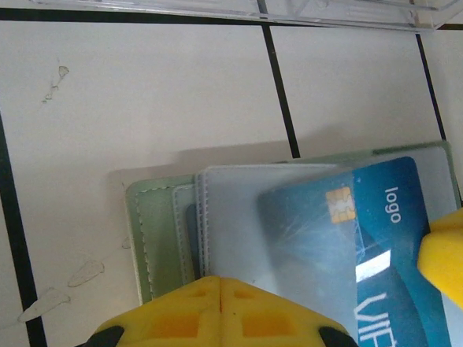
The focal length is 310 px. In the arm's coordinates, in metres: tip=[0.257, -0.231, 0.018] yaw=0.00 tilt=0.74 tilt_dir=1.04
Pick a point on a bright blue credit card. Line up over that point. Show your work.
Bright blue credit card: pixel (372, 206)
Where the gripper would land: (202, 288)
Error right in the picture ≈ 0.050 m
Error up in the picture ≈ 0.027 m
Picture right, in the arm's axes = (cos(yaw), sin(yaw)) = (cos(0.00), sin(0.00)) = (1.000, 0.000)
Picture up, in the arm's axes = (-sin(yaw), cos(yaw)) = (0.000, 1.000)
Move = error right × picture right + error up × picture up = 0.050 × (1.000, 0.000) + 0.027 × (0.000, 1.000) = (0.050, 0.027) m
Target = tip + move = (0.257, -0.231) + (0.050, 0.027) = (0.307, -0.204) m
Distance to move = √(0.050² + 0.027²) = 0.057 m
Lined up before moving (within 0.02 m)? 0.057 ≥ 0.02, so no
